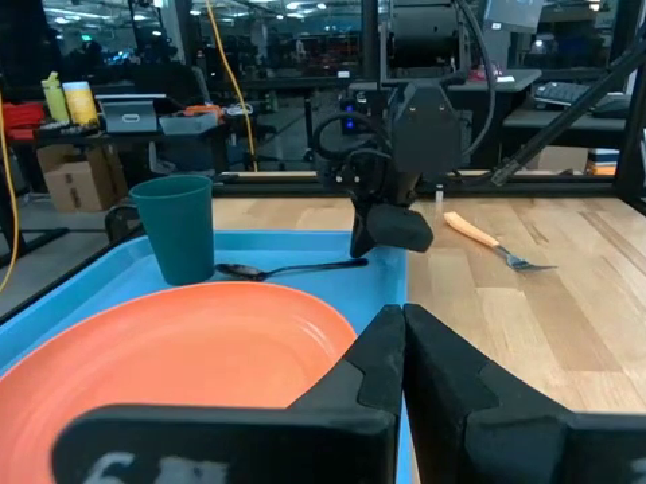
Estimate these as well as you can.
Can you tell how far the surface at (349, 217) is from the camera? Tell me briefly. Approximately 0.69 m.
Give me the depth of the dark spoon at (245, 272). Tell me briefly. 0.51 m, roughly.
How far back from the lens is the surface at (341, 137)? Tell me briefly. Somewhere near 0.44 m.
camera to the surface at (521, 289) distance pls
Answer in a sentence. It's about 0.45 m away.
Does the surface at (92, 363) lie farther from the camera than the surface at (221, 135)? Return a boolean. False
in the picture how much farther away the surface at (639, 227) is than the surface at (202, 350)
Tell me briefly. Around 0.21 m, I think.
